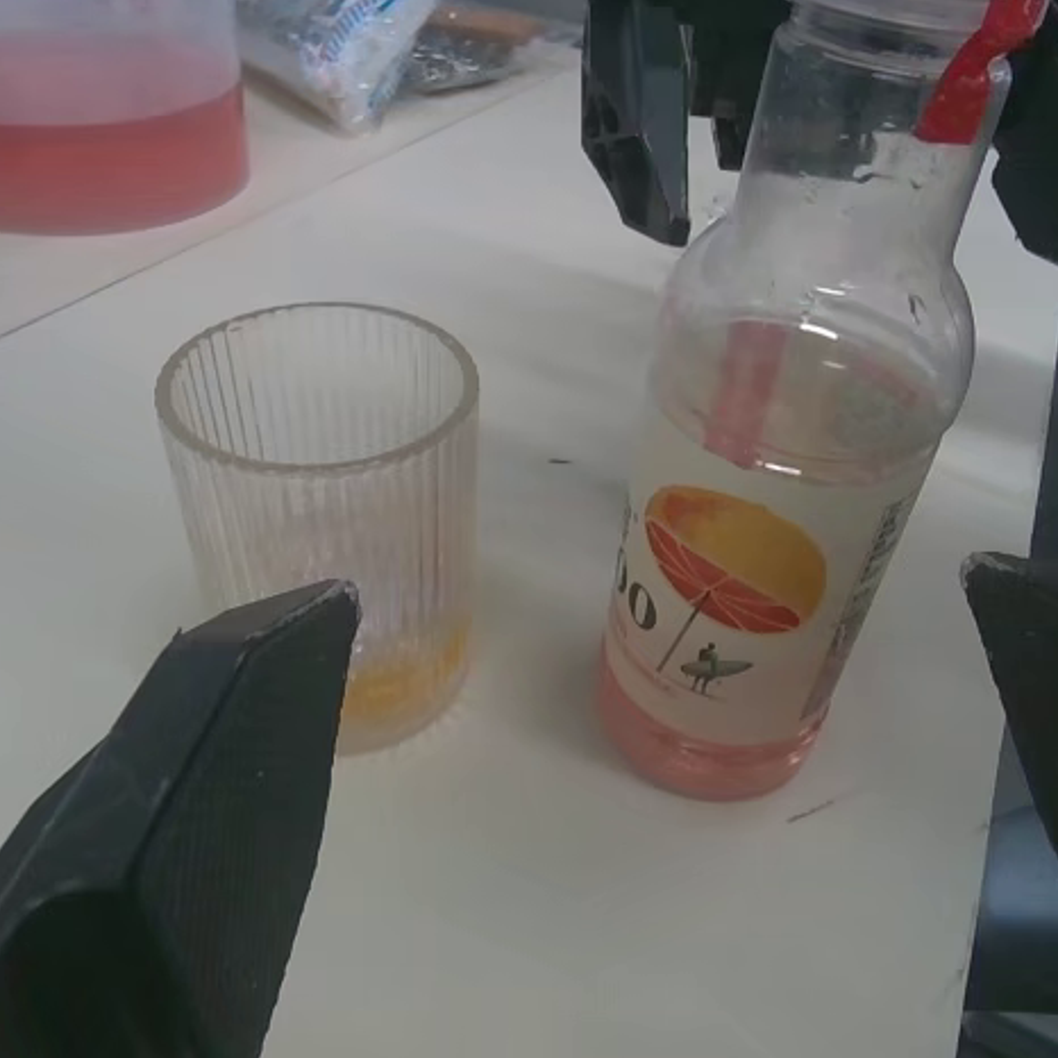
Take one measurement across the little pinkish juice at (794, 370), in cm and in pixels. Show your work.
Actual span ≈ 5.8 cm
Opposite edges: (655, 343), (962, 404)
Span in the image = √((962 − 655)² + (404 − 343)²) = 313 px
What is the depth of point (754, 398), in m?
0.16
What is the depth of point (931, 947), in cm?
19.9
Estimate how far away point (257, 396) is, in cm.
21.2
